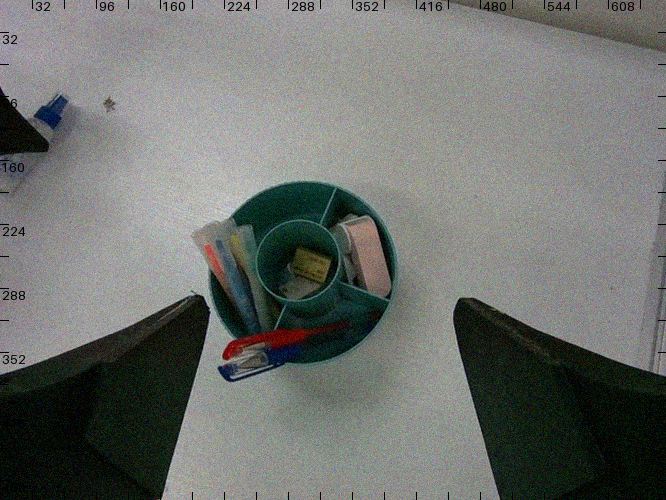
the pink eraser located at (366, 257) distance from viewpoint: 33 cm
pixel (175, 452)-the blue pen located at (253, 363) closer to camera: The blue pen located at (253, 363)
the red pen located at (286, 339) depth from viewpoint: 31 cm
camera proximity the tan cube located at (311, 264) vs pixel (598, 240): The tan cube located at (311, 264)
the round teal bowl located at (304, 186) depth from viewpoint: 35 cm
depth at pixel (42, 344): 41 cm
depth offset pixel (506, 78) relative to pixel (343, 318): 13 cm
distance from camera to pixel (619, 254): 41 cm
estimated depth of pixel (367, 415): 38 cm
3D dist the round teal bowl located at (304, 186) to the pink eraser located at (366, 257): 8 cm
